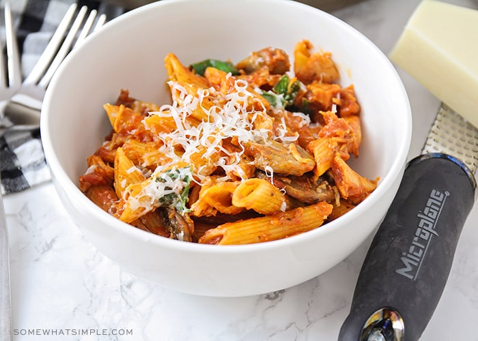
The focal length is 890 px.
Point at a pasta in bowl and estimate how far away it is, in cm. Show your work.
Pixel: (233, 151)
Endpoints: (79, 179), (360, 126)
Apparent span = sqrt((360 - 79)^2 + (179 - 126)^2) = 286 px
Physical span ≈ 11.0 cm
Distance = focal length * physical span / apparent span = 890 * 11.0 / 286 = 34.2 cm
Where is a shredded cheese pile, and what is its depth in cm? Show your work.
Pixel: (215, 127)
Endpoints: (159, 134), (304, 115)
Apparent span = sqrt((304 - 159)^2 + (134 - 115)^2) = 146 px
Physical span ≈ 5.7 cm
Distance = focal length * physical span / apparent span = 890 * 5.7 / 146 = 34.7 cm
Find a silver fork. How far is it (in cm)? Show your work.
Pixel: (50, 63)
Endpoints: (12, 121), (87, 9)
Apparent span = sqrt((87 - 12)^2 + (121 - 9)^2) = 135 px
Physical span ≈ 6.5 cm
Distance = focal length * physical span / apparent span = 890 * 6.5 / 135 = 42.9 cm
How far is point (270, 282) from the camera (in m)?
0.32
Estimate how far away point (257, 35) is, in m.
0.40
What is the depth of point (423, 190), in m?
0.35
